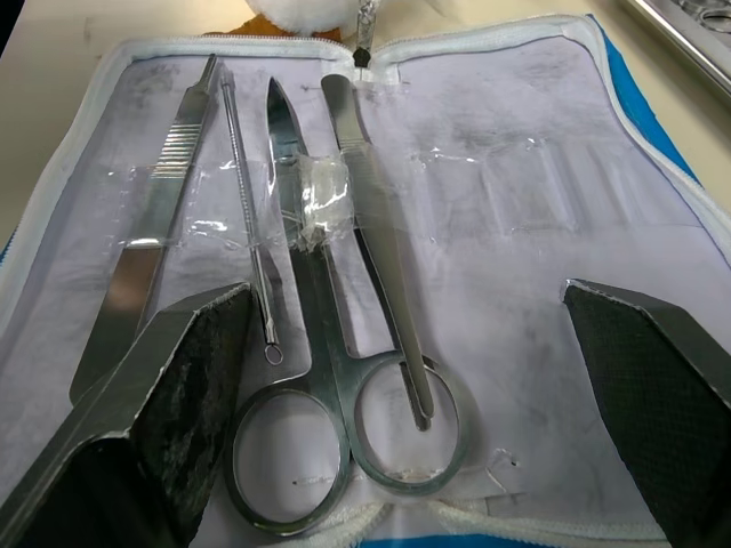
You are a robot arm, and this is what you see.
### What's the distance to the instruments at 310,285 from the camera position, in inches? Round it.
4

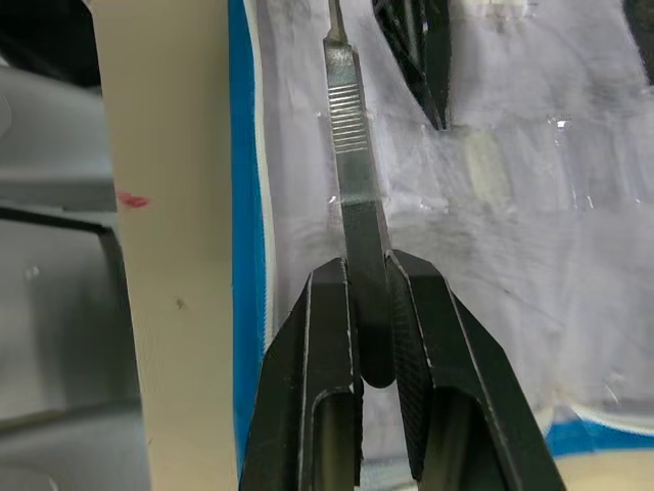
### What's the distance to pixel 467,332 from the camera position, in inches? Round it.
3

